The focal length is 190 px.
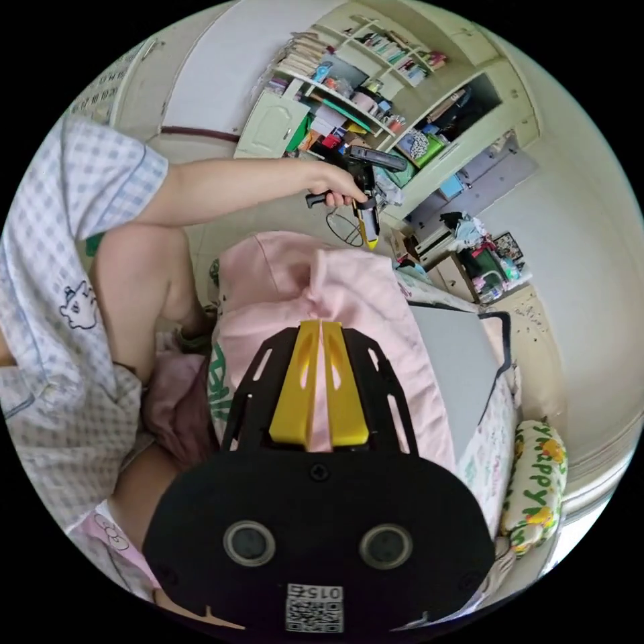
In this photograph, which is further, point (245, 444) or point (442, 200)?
point (442, 200)

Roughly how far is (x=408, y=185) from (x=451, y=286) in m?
1.192

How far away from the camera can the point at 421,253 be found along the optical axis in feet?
6.078

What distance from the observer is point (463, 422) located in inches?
14.09

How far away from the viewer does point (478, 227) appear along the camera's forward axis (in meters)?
1.335

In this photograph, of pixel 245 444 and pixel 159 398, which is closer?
pixel 245 444

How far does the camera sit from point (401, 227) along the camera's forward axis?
2.240m

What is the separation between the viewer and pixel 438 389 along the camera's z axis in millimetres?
316

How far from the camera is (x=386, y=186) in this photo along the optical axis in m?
1.018

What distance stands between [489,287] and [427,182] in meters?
1.320

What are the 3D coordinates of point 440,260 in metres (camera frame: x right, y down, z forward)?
(1.239, -0.670, 1.693)

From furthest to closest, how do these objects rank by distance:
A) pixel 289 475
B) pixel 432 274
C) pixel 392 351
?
pixel 432 274, pixel 392 351, pixel 289 475

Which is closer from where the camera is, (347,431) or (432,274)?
(347,431)

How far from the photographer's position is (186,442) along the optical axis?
303mm

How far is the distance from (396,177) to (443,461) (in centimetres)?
229.9

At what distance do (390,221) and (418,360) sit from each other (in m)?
2.387

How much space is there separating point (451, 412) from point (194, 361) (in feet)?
2.116

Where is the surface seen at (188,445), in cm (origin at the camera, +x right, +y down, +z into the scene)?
(-29.6, 26.7, 30.1)

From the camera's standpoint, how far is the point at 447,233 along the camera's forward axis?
157.4cm

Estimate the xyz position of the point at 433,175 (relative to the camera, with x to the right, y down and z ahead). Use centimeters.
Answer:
(121.0, -163.1, 146.3)

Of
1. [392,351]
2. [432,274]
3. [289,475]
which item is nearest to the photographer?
[289,475]

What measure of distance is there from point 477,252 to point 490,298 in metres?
0.477

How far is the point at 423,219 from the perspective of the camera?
2.208m
